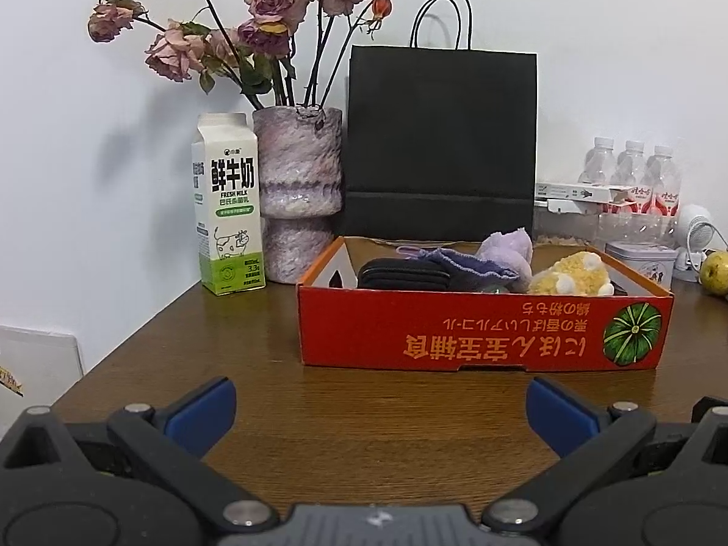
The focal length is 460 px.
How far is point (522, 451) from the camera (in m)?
0.259
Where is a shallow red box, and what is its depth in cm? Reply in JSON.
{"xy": [481, 330], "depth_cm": 35.3}
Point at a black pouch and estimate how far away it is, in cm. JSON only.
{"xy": [398, 273], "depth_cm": 35.2}
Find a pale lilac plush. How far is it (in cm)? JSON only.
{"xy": [506, 248], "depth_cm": 39.7}
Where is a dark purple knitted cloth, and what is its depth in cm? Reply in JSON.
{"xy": [473, 266], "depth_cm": 36.5}
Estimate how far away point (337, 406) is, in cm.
31.5
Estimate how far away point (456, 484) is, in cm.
23.3
